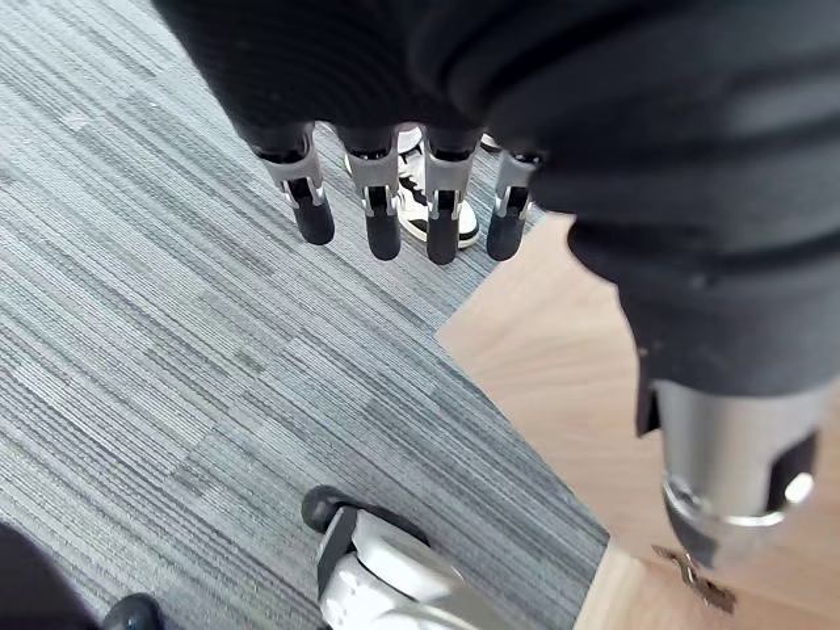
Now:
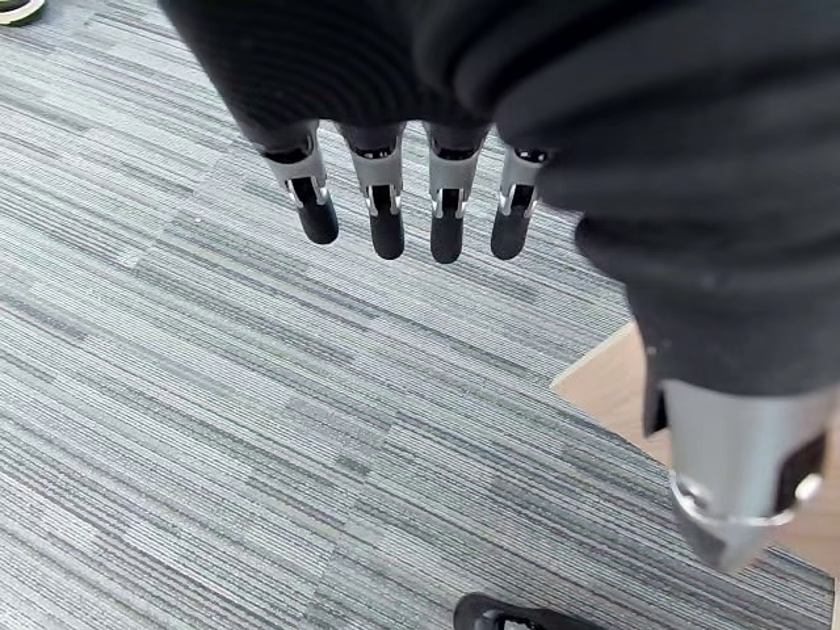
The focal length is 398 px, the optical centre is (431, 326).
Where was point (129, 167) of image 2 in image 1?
[96, 34]
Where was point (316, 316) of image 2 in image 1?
[248, 226]
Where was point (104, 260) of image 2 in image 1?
[49, 116]
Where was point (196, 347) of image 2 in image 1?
[123, 221]
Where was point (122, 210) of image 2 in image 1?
[79, 74]
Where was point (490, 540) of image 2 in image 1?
[353, 447]
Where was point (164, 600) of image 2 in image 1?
[40, 435]
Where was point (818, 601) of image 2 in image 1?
[592, 549]
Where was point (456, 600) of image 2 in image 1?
[310, 487]
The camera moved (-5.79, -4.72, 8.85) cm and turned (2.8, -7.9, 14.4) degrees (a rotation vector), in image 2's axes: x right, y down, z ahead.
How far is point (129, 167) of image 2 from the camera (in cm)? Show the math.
Match in image 1: (96, 34)
Lens distortion: small
With the camera's turn undone = (96, 34) rotated by (-2.8, 7.9, -14.4) degrees = (138, 164)
Shift in x = 138 - 129 = 9 px, too small to triangulate
Estimated depth ≈ 69.5 cm
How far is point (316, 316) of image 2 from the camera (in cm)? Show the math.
Match in image 1: (248, 226)
Lens distortion: small
With the camera's turn undone = (248, 226) rotated by (-2.8, 7.9, -14.4) degrees = (296, 290)
Shift in y = 290 - 316 = -26 px
Pixels from centre = 290 - 326 = -36 px
Depth = (focal length · move down - pixels from centre · move ahead) / shift = (398 · (-4.72) - (-36) · 8.85) / (-26) = (-1878.56 - (-318.6)) / (-26) = -1559.96 / (-26) = 60.0 cm
